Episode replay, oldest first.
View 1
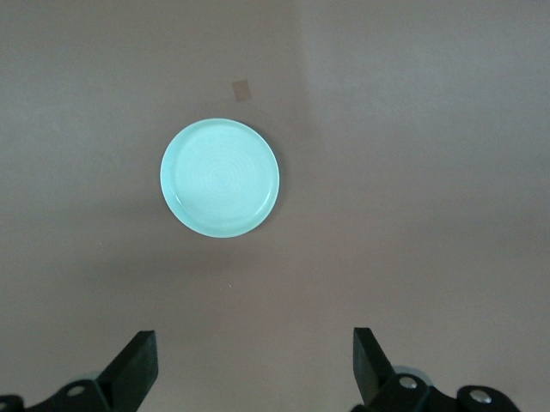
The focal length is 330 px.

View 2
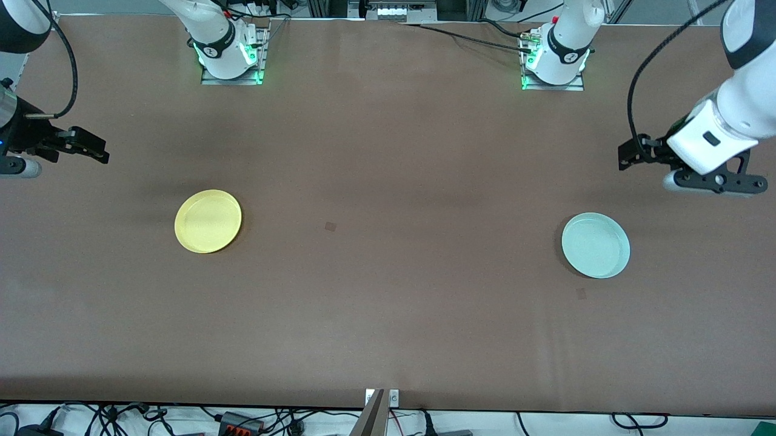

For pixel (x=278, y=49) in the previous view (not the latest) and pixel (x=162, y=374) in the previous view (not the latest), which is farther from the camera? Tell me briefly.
Farther: pixel (x=162, y=374) in the previous view (not the latest)
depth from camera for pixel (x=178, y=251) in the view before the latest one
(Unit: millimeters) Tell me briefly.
About 555 millimetres.
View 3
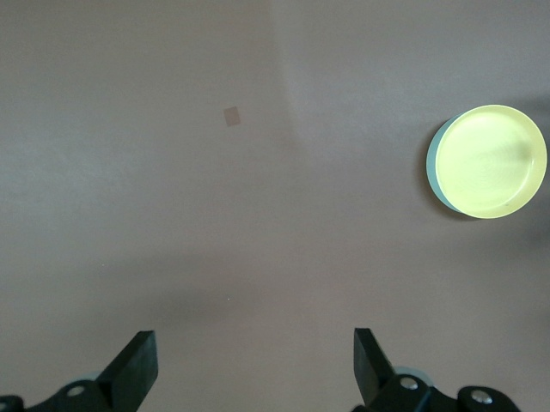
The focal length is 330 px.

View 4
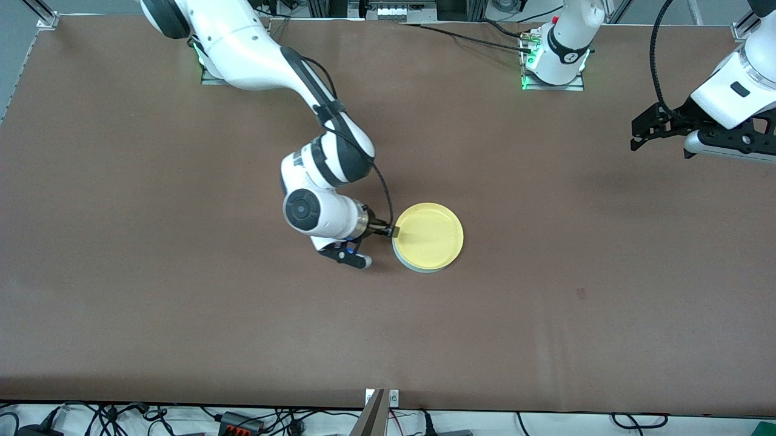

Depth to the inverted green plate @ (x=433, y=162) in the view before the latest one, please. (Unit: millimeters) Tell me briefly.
550 millimetres or so.
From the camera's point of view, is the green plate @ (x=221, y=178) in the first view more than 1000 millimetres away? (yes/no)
no
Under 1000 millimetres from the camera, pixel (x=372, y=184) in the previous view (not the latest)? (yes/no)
yes
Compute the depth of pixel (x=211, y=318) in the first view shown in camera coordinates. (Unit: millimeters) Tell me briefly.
About 579 millimetres.
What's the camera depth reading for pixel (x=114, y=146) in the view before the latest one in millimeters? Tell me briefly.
561 millimetres, roughly.
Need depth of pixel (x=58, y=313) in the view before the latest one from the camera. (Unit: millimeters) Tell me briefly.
Pixel (x=58, y=313) in the view before the latest one sits about 587 millimetres away.
